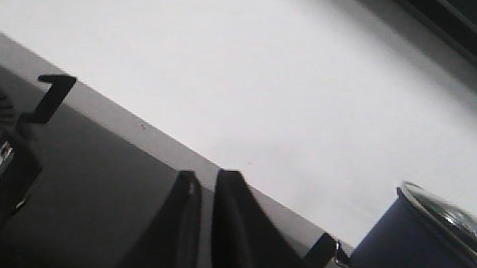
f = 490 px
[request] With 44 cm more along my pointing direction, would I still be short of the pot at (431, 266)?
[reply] no
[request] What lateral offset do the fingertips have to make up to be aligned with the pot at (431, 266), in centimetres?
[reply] 16.4 cm right to line up with the pot at (431, 266).
